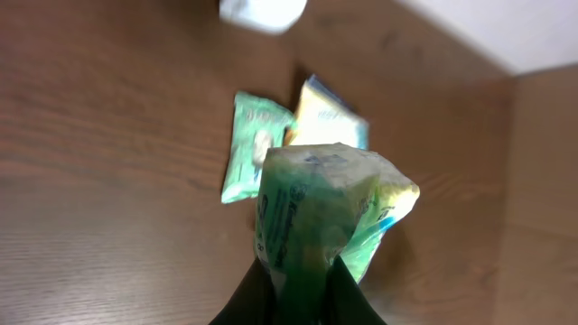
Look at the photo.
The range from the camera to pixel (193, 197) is 0.323 m.
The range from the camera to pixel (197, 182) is 0.325 m.
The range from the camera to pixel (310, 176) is 0.075 m.
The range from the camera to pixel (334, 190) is 0.074 m.
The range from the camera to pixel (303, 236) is 0.071 m.
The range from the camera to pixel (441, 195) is 0.599 m.
